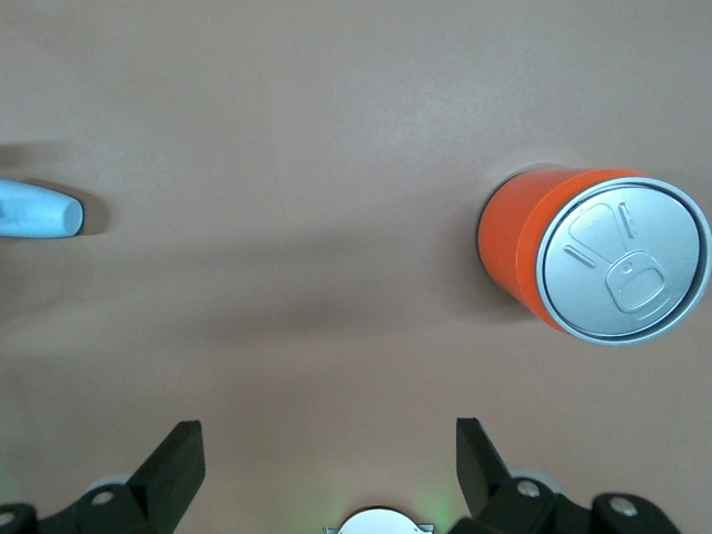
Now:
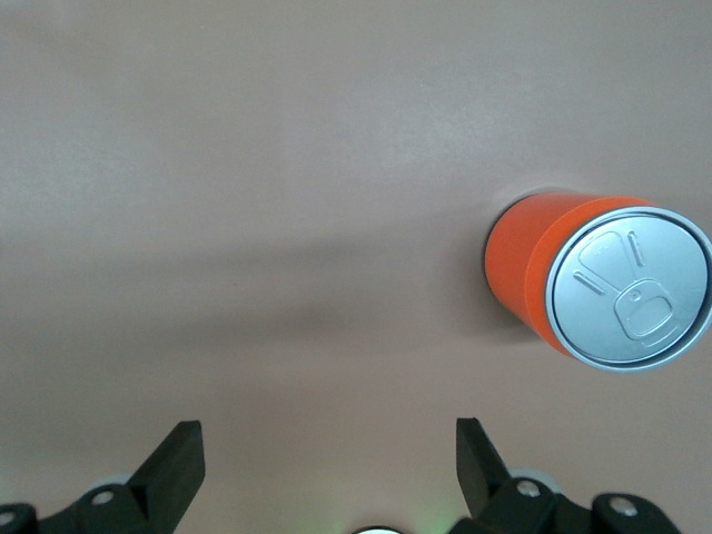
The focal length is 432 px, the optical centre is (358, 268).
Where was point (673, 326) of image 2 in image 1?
[665, 298]
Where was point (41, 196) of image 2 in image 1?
[31, 184]
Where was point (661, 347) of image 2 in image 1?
[653, 320]
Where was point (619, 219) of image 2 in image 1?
[609, 191]
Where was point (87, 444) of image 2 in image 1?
[87, 430]
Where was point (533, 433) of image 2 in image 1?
[529, 411]
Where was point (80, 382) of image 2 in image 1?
[78, 369]
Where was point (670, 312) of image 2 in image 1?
[662, 283]
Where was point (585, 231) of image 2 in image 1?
[575, 204]
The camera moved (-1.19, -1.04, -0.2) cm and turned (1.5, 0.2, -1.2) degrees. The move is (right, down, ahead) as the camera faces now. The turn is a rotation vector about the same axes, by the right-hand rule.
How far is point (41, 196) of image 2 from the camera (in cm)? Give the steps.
In image 1: (31, 184)
Lens distortion: small
Corrected for the turn = (31, 184) rotated by (-1.5, -0.2, 1.2) degrees = (32, 189)
Disparity in x = 32 − 41 = -9 px, too small to triangulate
Estimated depth ≈ 61.5 cm
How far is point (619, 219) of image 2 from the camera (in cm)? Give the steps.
In image 1: (609, 191)
Lens distortion: small
Corrected for the turn = (609, 191) rotated by (-1.5, -0.2, 1.2) degrees = (607, 208)
Disparity in x = 607 − 619 = -12 px
Pixels from centre = 607 − 358 = 249 px
Depth = (focal length × move right − pixels from centre × move ahead) / disparity = (432 × (-1.19) − 249 × (-0.2)) / (-12) = (-514.08 − (-49.8)) / (-12) = -464.28 / (-12) = 38.7 cm
